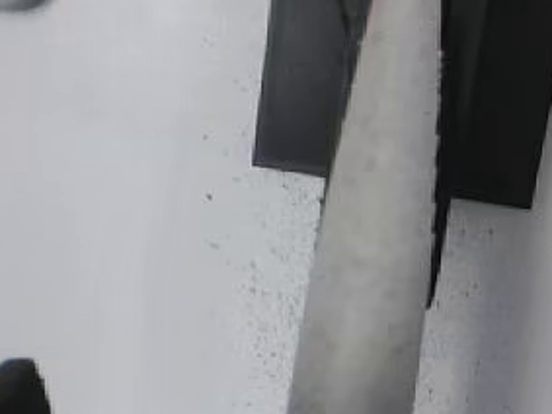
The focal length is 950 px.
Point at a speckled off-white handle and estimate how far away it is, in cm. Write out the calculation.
Location: (354, 387)
Edges: (298, 350), (418, 368)
Apparent size = sqrt((418 - 298)**2 + (368 - 350)**2) = 121 px
True size ~ 1.7 cm
Depth = focal length * true size / apparent size = 950 * 1.7 / 121 = 13.3 cm
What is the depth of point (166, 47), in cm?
26.5
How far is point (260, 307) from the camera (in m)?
0.279
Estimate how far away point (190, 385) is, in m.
0.286
